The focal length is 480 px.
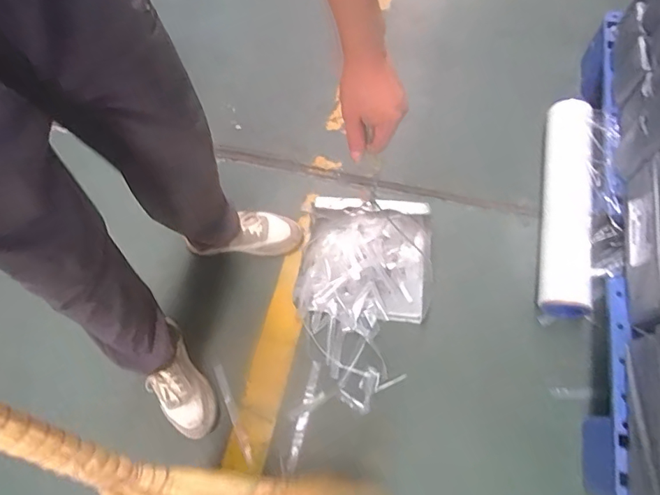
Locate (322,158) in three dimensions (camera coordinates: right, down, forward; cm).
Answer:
(-1.8, -22.3, 119.8)

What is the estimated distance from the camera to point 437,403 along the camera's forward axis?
41.36 inches

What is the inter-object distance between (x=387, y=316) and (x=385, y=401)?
0.642ft

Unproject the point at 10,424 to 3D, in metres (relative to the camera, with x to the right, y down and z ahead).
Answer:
(-0.332, 0.185, 0.520)

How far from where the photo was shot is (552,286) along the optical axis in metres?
0.999

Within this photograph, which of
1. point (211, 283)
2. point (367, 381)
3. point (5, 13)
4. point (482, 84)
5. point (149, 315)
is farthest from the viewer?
point (482, 84)

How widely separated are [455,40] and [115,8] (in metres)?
1.223

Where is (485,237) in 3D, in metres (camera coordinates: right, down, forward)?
(0.360, -0.024, 1.084)

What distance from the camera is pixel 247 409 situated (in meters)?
1.011

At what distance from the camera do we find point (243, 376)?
3.409ft

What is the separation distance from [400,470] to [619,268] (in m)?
0.616

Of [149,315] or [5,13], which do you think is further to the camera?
[149,315]

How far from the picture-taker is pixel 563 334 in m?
0.993

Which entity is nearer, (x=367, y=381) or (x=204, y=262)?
(x=367, y=381)

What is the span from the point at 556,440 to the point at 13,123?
3.378 feet

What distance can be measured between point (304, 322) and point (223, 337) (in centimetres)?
18.3

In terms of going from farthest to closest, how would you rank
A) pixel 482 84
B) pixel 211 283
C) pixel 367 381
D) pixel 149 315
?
1. pixel 482 84
2. pixel 211 283
3. pixel 367 381
4. pixel 149 315

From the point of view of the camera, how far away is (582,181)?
40.31 inches

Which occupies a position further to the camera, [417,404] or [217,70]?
[217,70]

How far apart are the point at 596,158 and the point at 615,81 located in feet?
0.556

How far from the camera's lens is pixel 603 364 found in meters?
0.928

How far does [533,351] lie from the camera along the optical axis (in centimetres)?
100.6

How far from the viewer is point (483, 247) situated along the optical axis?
1.082 m
